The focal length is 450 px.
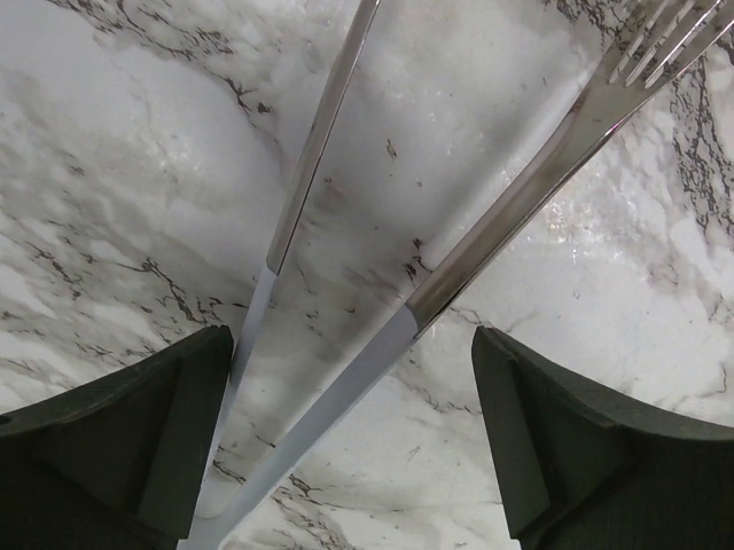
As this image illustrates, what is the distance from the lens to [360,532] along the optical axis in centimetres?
21.8

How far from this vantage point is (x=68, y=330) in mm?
161

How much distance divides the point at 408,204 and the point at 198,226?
2.78 inches

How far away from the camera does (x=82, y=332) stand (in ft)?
0.53

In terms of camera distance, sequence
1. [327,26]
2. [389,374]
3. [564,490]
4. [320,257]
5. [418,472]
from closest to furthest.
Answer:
[564,490] < [327,26] < [320,257] < [389,374] < [418,472]

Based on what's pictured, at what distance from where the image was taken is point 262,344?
17.0 cm

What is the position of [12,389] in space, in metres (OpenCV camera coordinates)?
(-0.137, 0.041, 0.170)

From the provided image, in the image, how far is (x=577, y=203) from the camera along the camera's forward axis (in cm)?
15.6

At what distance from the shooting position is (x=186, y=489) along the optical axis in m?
0.11

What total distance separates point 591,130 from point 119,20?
0.14 metres

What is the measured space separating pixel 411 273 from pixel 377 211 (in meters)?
0.03

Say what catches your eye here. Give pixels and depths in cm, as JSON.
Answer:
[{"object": "marble table", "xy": [127, 172], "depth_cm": 14.1}]

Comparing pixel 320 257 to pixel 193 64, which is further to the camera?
pixel 320 257

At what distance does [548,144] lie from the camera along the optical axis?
147 mm

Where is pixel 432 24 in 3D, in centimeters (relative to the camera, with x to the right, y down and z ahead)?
(1.8, -7.5, 13.0)

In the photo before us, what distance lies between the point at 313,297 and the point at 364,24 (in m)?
0.09

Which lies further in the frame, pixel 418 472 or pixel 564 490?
pixel 418 472

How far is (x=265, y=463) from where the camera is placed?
195mm
